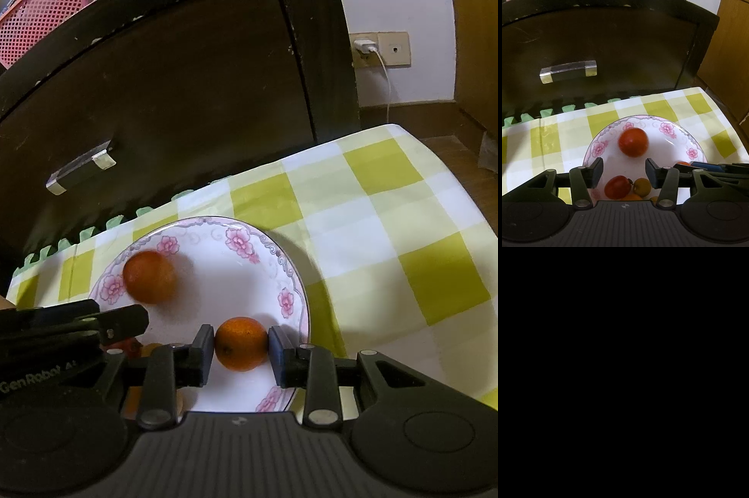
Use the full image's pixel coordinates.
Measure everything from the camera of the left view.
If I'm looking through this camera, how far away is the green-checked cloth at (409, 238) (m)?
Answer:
about 0.187 m
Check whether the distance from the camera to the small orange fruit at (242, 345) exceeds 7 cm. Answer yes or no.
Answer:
yes
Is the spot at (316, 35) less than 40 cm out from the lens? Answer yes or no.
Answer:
yes
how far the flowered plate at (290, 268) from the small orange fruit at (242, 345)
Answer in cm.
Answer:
about 5.8 cm
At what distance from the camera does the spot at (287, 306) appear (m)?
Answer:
about 0.168 m
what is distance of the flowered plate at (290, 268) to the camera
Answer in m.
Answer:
about 0.169 m
